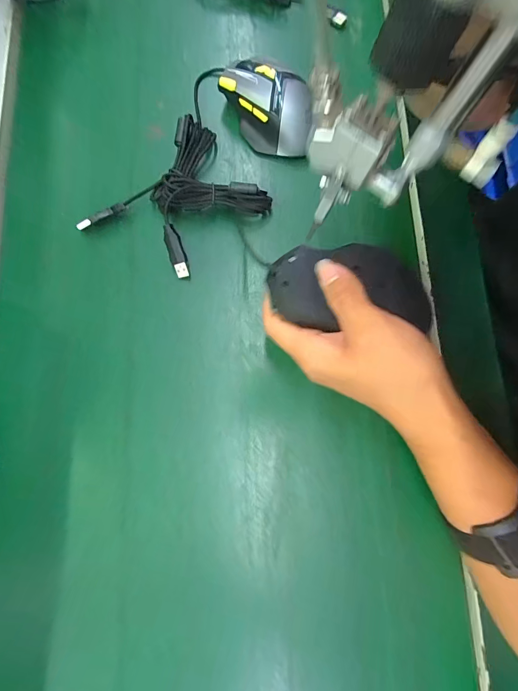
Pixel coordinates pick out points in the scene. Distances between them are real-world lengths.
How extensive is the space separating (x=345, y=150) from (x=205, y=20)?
0.40 metres

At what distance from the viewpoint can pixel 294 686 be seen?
0.27m

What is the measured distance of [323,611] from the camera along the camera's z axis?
11.04 inches

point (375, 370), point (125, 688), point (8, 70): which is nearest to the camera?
point (375, 370)

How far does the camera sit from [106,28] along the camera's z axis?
389mm

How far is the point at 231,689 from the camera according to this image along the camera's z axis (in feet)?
0.90

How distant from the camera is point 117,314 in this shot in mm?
350

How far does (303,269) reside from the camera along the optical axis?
237 mm

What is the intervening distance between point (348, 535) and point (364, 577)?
0.04m

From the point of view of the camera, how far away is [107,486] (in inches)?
12.15

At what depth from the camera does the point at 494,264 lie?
1.123 ft

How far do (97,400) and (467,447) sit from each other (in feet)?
1.01

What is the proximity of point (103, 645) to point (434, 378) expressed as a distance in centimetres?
32.6

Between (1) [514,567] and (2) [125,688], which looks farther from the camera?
(2) [125,688]

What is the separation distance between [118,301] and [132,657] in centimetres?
30.6

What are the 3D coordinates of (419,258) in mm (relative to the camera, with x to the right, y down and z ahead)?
(154, -85, 329)

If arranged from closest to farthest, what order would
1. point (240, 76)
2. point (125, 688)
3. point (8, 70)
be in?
1. point (125, 688)
2. point (240, 76)
3. point (8, 70)

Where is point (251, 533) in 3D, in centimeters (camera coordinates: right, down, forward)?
(-0.7, 15.9, 29.3)

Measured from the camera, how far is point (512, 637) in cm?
23.1

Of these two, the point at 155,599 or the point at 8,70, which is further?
the point at 8,70

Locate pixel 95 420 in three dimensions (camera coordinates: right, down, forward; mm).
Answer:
(-154, 71, 327)

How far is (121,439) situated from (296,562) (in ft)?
0.61

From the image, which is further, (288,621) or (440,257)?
(440,257)
